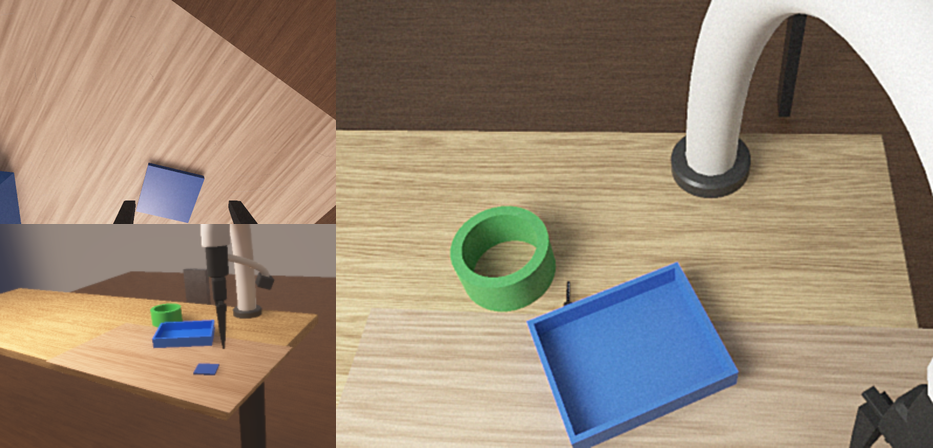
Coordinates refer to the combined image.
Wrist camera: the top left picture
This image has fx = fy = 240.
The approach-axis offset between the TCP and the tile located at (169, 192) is 62 millimetres.
